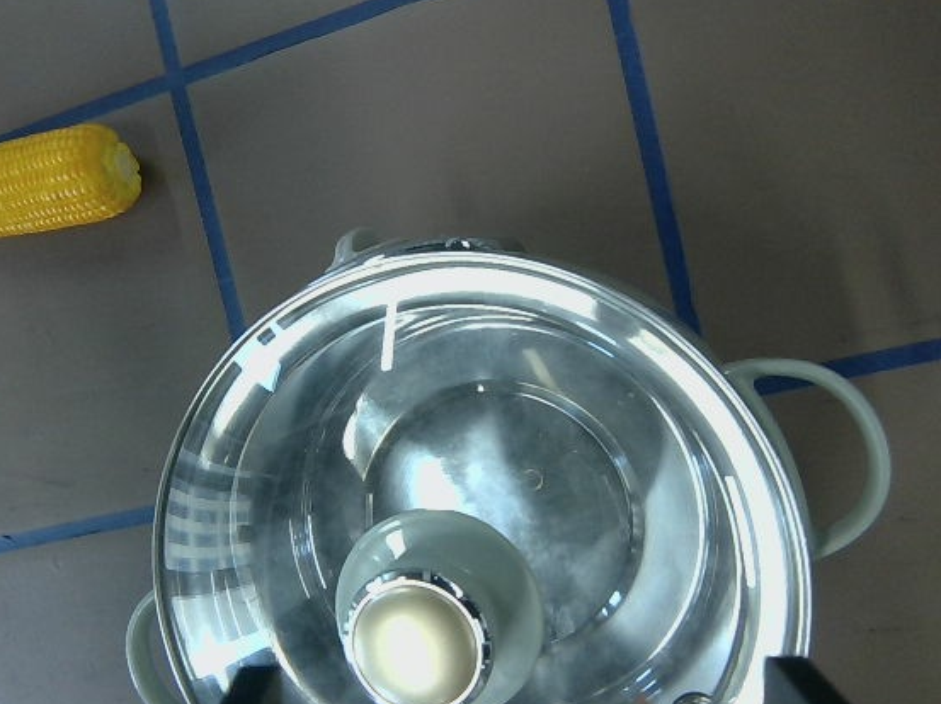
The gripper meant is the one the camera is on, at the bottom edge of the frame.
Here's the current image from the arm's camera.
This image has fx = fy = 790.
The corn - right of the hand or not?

Nope

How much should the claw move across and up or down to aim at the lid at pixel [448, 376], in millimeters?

17 left, 44 up

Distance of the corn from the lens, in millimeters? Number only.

416

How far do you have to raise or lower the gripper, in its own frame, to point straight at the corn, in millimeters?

145 up

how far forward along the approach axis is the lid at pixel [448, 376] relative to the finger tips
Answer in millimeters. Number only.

208

